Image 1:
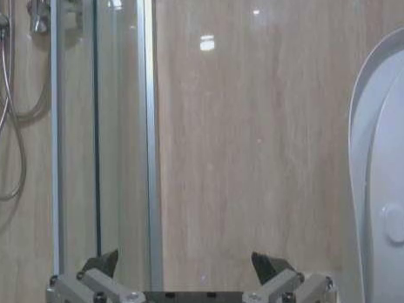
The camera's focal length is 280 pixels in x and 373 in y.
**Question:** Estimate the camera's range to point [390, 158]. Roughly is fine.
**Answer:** Maybe 0.47 m.

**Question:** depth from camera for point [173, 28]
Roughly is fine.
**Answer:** 0.90 m from the camera.

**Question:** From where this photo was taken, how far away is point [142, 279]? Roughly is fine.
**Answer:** Maybe 0.80 m.

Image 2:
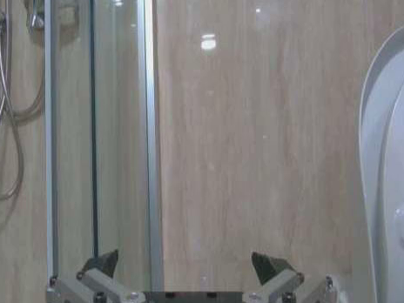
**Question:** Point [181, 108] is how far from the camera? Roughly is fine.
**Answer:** Somewhere near 0.88 m.

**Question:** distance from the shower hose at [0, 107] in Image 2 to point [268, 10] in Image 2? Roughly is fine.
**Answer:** It's about 0.82 m.

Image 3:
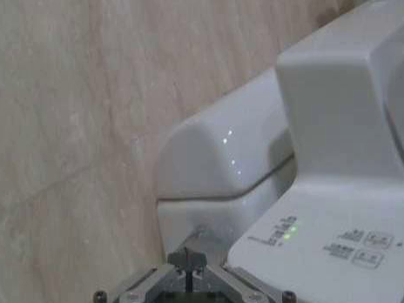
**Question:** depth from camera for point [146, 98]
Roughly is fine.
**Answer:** The camera is 0.41 m from point [146, 98].

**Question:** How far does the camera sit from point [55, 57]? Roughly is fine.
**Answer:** It's 0.34 m away.

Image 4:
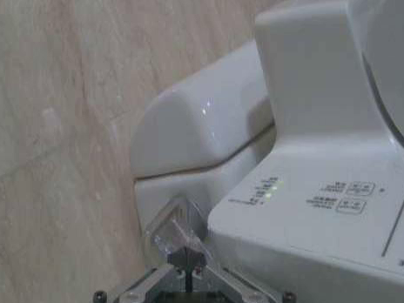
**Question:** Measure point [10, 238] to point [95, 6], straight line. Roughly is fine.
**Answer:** Roughly 0.25 m.

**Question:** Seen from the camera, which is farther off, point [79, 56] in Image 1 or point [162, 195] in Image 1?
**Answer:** Looks like point [162, 195] in Image 1.

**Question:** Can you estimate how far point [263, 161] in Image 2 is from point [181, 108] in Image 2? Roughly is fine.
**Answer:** Estimated: 0.27 m.

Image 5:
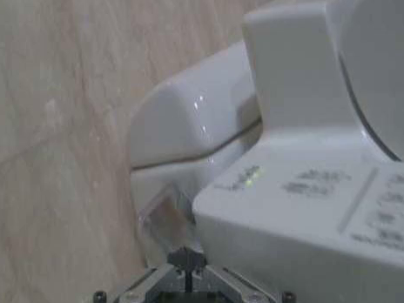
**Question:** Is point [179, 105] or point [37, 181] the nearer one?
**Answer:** Point [179, 105], by the look of it.

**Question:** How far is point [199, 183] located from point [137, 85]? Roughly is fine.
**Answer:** Approximately 0.20 m.

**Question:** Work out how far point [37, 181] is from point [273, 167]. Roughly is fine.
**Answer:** That's roughly 0.26 m.

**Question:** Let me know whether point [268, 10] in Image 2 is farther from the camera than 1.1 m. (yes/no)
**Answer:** no

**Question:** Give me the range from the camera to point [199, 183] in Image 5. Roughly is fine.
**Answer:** 0.27 m or so.

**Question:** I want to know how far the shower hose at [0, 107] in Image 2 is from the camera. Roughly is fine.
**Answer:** The depth is 0.79 m.

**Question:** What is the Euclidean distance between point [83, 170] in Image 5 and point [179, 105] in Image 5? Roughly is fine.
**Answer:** About 0.16 m apart.

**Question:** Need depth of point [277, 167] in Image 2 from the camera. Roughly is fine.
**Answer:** Point [277, 167] in Image 2 sits about 0.83 m away.

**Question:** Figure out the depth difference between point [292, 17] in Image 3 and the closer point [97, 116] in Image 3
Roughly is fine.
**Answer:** Something like 0.30 m.

